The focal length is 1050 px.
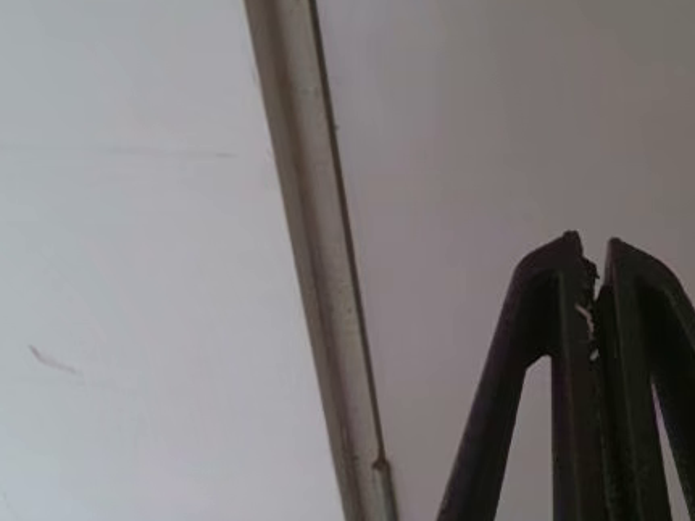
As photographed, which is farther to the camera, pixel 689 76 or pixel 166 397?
pixel 166 397

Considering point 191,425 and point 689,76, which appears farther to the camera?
point 191,425

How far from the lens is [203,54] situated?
688 millimetres

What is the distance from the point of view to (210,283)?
801 mm

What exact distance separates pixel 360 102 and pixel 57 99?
0.652ft

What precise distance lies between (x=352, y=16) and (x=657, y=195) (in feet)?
0.767

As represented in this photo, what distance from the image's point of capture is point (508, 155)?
2.331 feet

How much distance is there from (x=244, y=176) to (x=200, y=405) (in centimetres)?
23.5

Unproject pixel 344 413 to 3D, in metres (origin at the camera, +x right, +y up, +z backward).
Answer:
(0.000, -0.129, -0.890)

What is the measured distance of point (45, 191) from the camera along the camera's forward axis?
0.781m

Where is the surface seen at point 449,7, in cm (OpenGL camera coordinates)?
(6.6, 15.7, -66.0)

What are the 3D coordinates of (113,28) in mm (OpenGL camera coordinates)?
(-142, 144, -692)

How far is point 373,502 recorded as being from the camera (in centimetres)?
95.5

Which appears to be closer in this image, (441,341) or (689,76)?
(689,76)

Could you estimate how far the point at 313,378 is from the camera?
2.740ft

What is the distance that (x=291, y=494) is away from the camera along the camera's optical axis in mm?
930

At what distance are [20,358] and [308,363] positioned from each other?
24.2 cm

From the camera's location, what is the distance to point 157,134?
731 mm

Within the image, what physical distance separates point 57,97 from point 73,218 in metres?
0.098

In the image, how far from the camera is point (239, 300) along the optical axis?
0.806 m

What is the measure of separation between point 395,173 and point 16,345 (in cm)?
35.5
